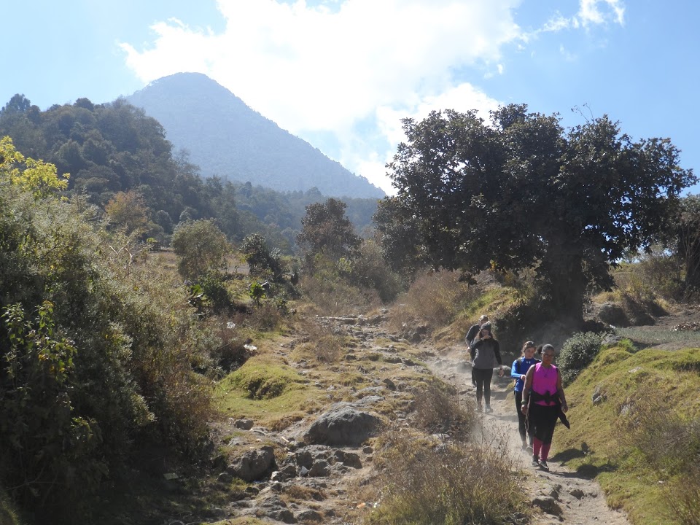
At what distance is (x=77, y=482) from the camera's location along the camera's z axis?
239 inches

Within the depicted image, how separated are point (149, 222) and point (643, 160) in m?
50.2

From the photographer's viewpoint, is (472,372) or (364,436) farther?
(472,372)

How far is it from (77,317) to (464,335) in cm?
1419

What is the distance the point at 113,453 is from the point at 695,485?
6.27 m

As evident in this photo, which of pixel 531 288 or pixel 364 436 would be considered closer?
pixel 364 436

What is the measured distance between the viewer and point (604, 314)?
714 inches

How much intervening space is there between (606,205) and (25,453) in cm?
1310

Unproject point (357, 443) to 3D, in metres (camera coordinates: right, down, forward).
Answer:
(0.12, 2.92, 9.46)

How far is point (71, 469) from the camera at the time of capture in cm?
595

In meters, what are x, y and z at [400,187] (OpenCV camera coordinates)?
(1.54, -2.29, 17.84)

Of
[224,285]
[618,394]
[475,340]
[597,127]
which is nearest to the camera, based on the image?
[618,394]

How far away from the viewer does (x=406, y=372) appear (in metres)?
14.2

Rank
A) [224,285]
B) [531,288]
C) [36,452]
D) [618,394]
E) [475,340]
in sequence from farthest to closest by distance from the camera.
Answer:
1. [224,285]
2. [531,288]
3. [475,340]
4. [618,394]
5. [36,452]

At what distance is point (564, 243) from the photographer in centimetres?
1487

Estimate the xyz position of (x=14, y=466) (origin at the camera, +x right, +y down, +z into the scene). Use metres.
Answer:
(-3.38, 2.05, 5.91)

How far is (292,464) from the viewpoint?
342 inches

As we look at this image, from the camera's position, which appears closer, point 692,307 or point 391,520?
point 391,520

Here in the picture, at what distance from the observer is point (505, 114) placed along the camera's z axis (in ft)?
57.7

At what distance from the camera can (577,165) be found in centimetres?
1427

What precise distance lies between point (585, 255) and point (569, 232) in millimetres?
725

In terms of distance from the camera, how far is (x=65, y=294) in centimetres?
691

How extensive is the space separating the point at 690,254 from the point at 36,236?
1805 centimetres
